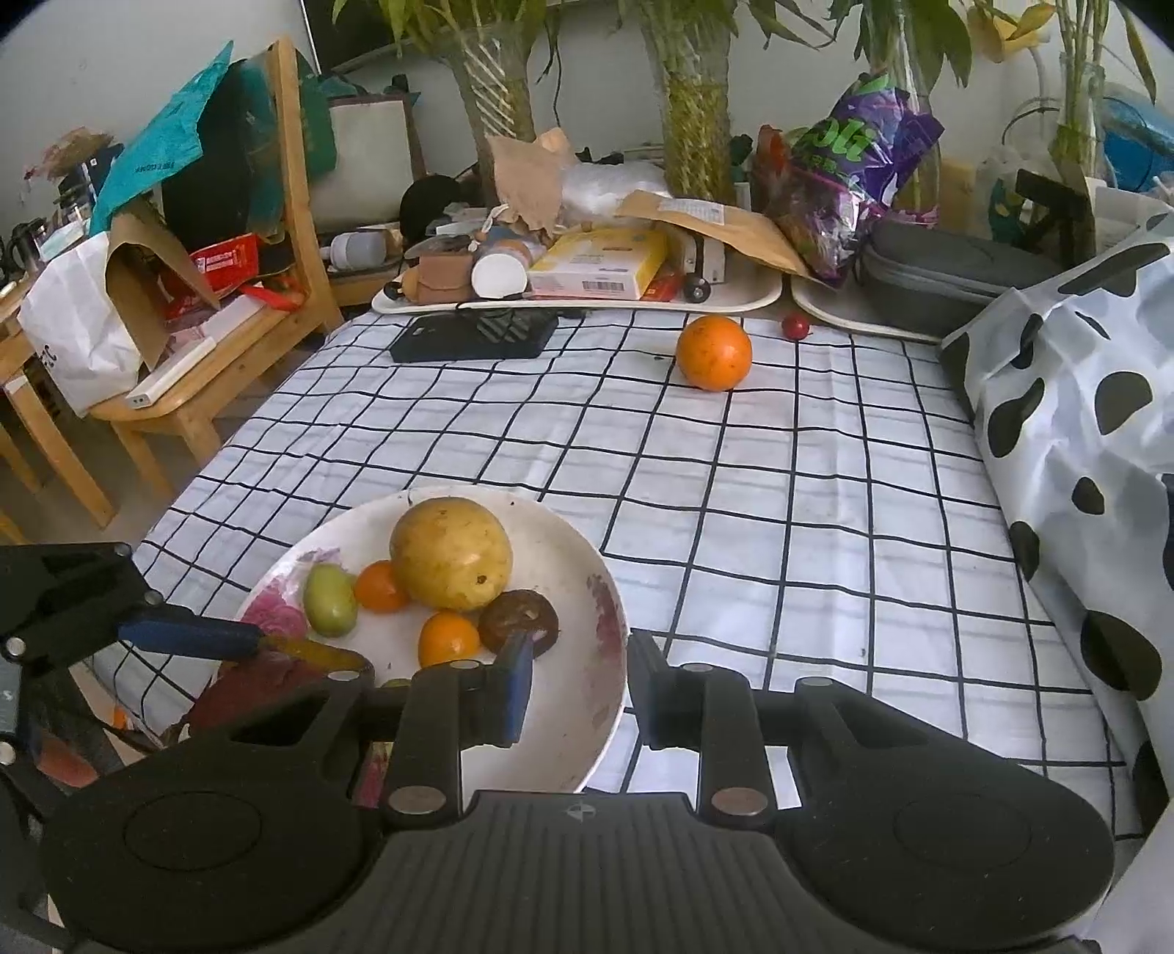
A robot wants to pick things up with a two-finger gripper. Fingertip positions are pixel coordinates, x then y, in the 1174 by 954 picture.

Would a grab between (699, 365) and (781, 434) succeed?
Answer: No

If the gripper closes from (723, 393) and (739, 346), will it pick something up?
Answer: Yes

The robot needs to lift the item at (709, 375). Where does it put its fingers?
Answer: [[663, 361], [764, 369]]

